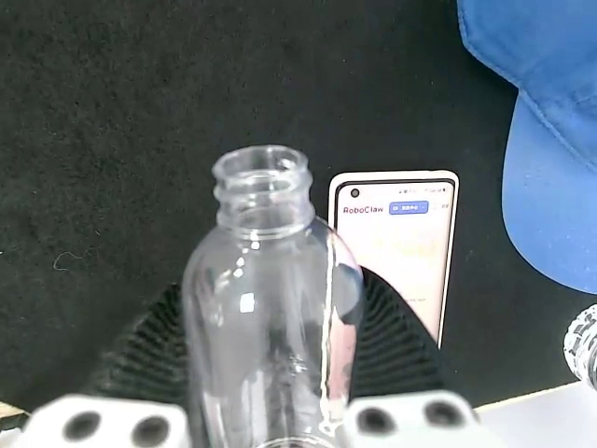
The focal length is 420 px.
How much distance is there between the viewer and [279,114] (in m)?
0.21

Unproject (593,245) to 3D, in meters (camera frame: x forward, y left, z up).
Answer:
(0.231, -0.164, -0.015)

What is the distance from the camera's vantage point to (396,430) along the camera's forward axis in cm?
7.5

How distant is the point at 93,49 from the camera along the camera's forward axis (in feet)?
0.64

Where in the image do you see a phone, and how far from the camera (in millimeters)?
[392, 246], 233 millimeters

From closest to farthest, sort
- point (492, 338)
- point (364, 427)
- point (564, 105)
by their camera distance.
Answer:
point (364, 427) → point (564, 105) → point (492, 338)

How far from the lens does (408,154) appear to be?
22.7 cm

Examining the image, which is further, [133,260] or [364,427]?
[133,260]

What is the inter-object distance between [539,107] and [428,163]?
0.187ft

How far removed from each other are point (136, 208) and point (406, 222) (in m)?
0.14

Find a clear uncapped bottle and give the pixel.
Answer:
(271, 307)

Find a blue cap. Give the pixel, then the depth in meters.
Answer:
(540,140), 0.215 meters

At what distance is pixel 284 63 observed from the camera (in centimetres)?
20.8

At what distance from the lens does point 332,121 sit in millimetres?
218

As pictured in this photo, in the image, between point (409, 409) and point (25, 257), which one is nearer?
point (409, 409)

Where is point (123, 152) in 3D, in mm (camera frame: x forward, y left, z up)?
(208, 83, 32)

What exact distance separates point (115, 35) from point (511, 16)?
0.572ft

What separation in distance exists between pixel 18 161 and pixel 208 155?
89 mm

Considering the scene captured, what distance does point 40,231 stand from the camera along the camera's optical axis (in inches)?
8.34

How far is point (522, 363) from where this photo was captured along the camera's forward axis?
276 millimetres
